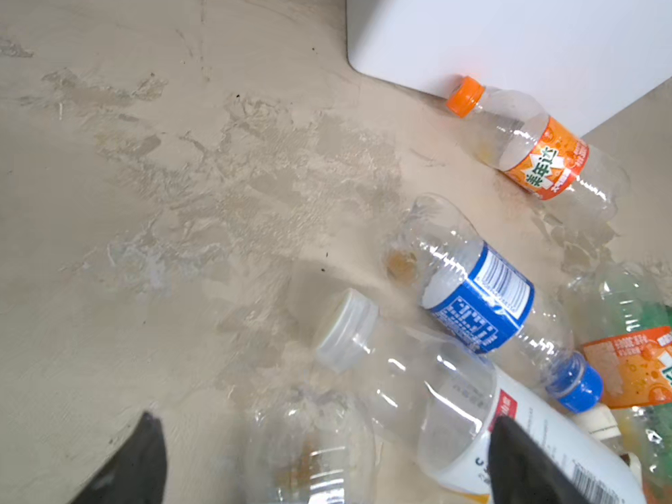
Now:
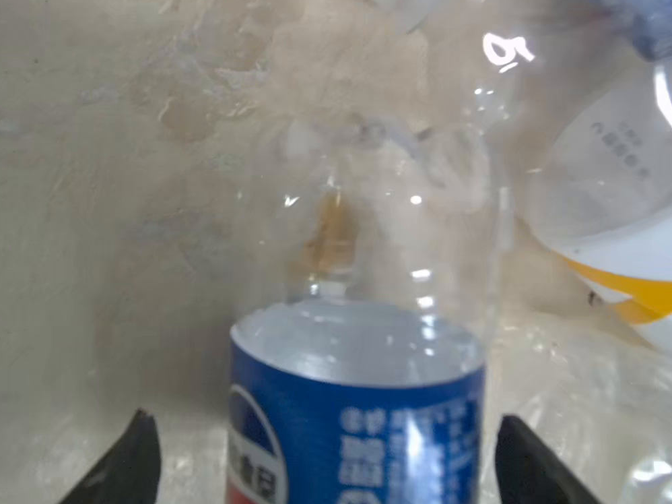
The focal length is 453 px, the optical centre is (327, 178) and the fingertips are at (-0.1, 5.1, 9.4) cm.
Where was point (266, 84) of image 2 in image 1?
[280, 374]
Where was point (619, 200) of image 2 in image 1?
[452, 447]
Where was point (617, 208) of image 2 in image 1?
[451, 451]
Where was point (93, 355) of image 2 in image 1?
out of view
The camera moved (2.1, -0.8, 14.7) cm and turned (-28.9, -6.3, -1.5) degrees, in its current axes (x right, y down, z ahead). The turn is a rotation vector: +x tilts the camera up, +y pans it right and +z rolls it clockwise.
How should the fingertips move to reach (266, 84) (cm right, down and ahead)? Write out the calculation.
In image 1: (280, 374)
Lens distortion: small
Without the rotation = (280, 374) rotated by (28.9, 6.3, 1.5) degrees = (331, 133)
Parallax in x = 331 - 266 = 65 px
Pixels from centre = 331 - 327 = 4 px
Depth = (focal length * move right - pixels from centre * move ahead) / parallax = (453 * 2.1 - 4 * 14.7) / 65 = (951.3 - 58.8) / 65 = 892.5 / 65 = 13.7 cm
Right of the camera = (x - centre x) * depth / focal length = (266 - 327) * 13.7 / 453 = -1.8 cm
Down from the camera = (y - centre y) * depth / focal length = (84 - 178) * 13.7 / 453 = -2.8 cm
From the fingertips = (right, down, depth) - fingertips = (-1.8, -2.8, 13.7) - (-0.1, 5.1, 9.4) = (-1.7, -7.9, 4.3) cm
Would closing now pinch that exact spot? no
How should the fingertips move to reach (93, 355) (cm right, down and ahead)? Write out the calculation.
In image 1: out of view, so can't triangulate
Depth ~ 12.0 cm
Right of the camera ~ -6.2 cm
Down from the camera ~ 4.4 cm
From the fingertips = (right, down, depth) - fingertips = (-6.2, 4.4, 12.0) - (-0.1, 5.1, 9.4) = (-6.1, -0.7, 2.6) cm
Would closing now pinch that exact spot? no
